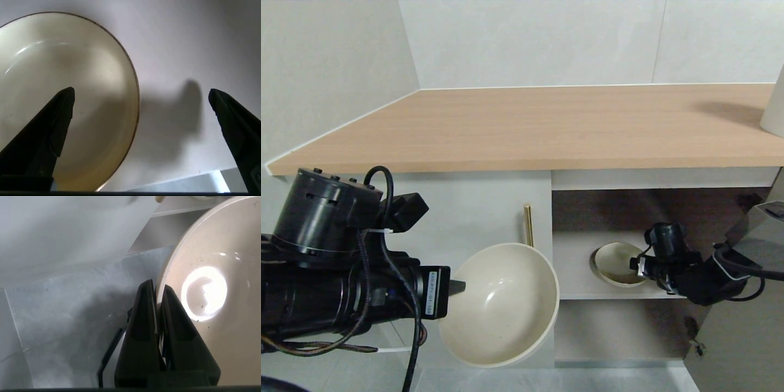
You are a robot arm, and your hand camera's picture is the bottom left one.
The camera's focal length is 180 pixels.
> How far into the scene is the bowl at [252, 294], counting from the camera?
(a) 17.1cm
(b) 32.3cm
(a)
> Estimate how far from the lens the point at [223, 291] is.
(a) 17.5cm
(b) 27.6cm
(a)
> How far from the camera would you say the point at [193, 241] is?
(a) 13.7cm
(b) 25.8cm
(a)
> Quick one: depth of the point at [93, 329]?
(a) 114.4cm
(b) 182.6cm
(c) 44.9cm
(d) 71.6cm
(d)
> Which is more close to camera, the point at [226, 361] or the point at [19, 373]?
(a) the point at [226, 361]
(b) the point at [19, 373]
(a)
